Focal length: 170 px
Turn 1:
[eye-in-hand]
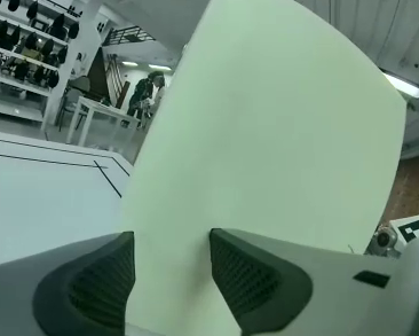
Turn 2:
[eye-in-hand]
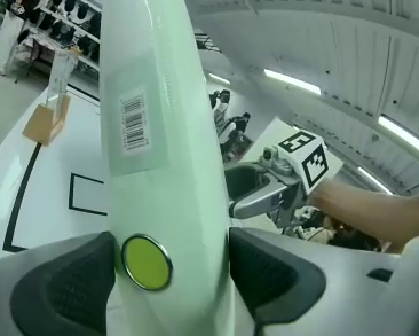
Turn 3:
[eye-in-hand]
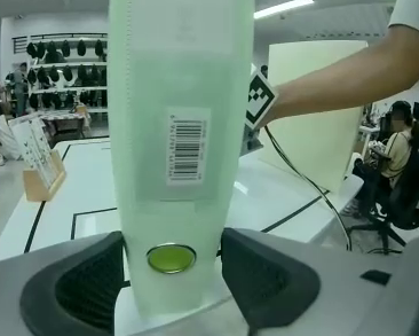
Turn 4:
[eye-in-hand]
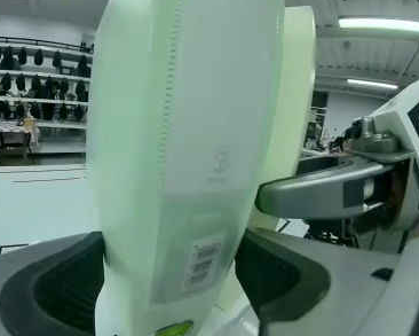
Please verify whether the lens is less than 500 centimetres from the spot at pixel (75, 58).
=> yes
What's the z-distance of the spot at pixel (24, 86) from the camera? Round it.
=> about 146 centimetres
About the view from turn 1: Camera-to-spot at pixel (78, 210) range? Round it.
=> about 23 centimetres
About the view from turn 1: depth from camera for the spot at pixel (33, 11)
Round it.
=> about 95 centimetres
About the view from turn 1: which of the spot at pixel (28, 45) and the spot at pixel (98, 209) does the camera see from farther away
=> the spot at pixel (28, 45)
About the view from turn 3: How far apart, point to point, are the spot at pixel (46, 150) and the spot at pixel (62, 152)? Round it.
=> about 20 centimetres
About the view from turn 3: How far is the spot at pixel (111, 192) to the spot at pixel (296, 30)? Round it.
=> about 546 centimetres
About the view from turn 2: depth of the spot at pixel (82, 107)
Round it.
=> about 37 centimetres
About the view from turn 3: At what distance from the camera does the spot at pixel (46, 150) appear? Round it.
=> about 23 centimetres
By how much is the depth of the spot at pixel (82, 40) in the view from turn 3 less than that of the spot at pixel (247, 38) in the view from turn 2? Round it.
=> 133 centimetres
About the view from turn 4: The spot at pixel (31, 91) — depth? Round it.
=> about 160 centimetres
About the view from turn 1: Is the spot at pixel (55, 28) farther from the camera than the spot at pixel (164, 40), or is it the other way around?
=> the spot at pixel (164, 40)
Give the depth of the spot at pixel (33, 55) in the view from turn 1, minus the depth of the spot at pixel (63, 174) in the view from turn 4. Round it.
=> 93 centimetres
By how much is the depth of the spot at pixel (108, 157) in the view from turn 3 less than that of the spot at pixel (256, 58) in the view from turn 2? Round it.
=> 334 centimetres
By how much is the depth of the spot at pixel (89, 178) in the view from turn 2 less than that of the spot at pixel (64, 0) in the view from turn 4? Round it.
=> 126 centimetres
